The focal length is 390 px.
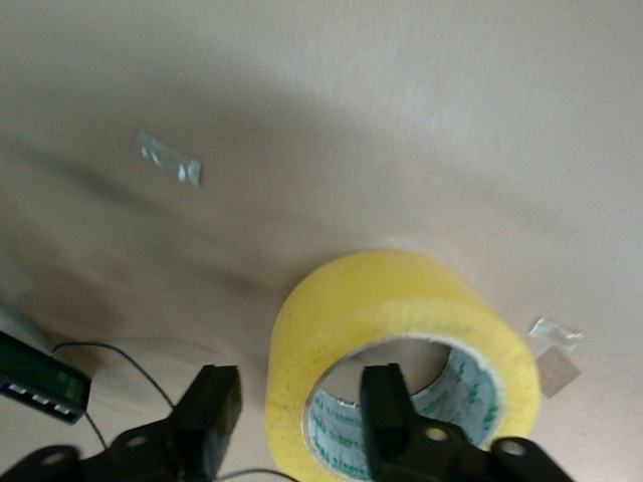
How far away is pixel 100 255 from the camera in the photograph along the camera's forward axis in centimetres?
17.4

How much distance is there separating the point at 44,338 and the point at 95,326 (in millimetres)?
25

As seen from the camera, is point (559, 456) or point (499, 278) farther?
point (559, 456)

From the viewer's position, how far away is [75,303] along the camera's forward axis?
0.591 feet

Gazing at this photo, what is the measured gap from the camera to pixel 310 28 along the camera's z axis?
15.0 centimetres

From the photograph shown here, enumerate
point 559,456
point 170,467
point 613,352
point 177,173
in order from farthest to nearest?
point 559,456
point 613,352
point 177,173
point 170,467

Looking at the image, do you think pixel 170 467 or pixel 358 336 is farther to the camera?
pixel 358 336

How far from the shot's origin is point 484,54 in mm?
157

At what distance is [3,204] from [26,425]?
0.119 meters

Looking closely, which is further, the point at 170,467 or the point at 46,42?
the point at 46,42

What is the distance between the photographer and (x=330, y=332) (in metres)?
0.137

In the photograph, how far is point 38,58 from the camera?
0.476ft

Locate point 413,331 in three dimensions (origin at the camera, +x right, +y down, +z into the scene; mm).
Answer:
(32, 31, 139)

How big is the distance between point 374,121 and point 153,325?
141mm

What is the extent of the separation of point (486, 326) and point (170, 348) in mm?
147

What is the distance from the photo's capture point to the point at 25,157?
0.157 metres

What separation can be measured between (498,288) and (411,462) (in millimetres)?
130

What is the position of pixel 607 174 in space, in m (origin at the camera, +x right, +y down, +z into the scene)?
(0.132, -0.033, 0.180)

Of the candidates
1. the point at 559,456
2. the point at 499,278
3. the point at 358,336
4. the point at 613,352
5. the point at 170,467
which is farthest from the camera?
the point at 559,456

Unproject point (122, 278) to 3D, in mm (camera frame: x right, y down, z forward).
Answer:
(-93, 15, 178)

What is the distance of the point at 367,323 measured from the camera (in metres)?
0.137

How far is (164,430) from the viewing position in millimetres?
102

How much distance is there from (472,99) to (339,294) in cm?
10.0
